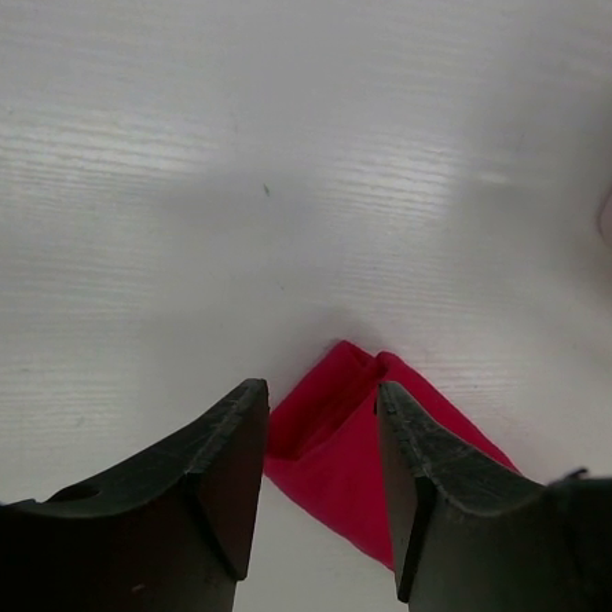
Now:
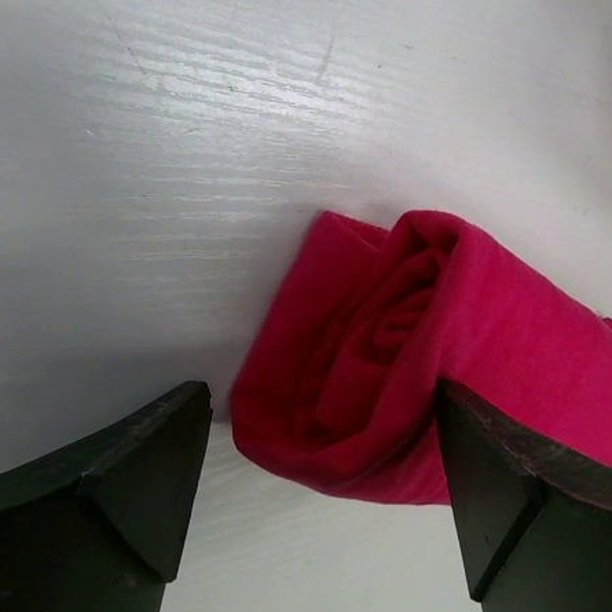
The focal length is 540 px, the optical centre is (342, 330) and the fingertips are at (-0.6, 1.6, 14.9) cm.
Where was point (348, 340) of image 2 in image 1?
[332, 417]
